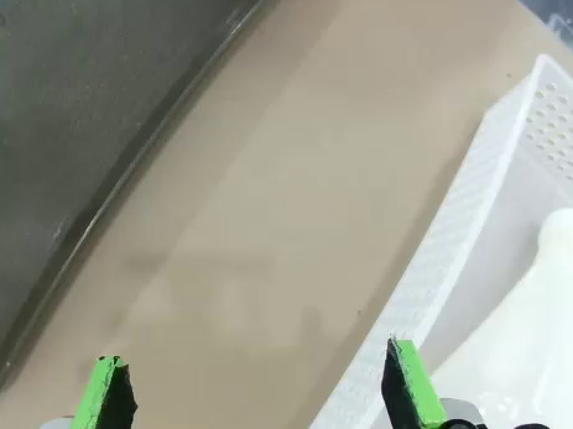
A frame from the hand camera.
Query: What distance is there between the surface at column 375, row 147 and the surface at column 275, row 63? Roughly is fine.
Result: 8 centimeters
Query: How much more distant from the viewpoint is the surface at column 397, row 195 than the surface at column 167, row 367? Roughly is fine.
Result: 5 centimeters
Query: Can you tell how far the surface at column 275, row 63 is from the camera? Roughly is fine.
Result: 27 centimeters
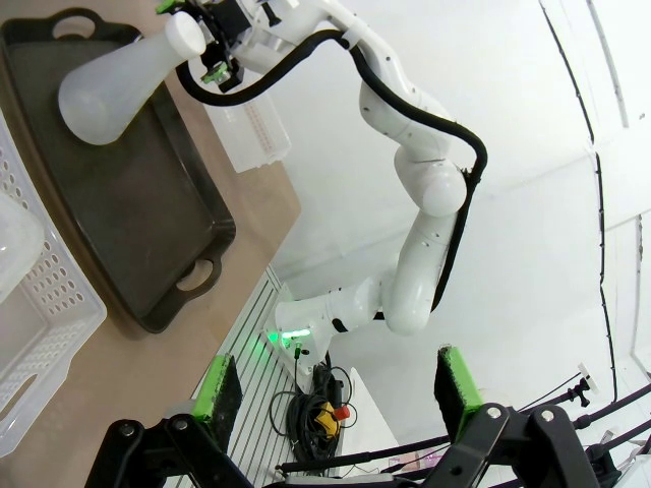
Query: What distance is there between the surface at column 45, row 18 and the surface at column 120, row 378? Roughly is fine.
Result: 41 centimeters
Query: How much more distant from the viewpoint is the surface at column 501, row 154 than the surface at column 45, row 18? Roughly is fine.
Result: 115 centimeters
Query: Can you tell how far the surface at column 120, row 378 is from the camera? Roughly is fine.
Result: 31 centimeters
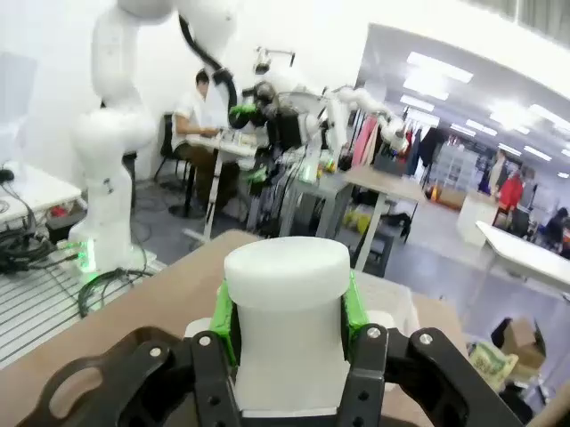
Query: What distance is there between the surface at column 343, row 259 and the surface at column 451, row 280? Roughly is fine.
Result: 363 centimeters
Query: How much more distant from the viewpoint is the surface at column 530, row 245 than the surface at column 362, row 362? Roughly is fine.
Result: 160 centimeters
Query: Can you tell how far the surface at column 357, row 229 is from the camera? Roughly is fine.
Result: 387 centimeters
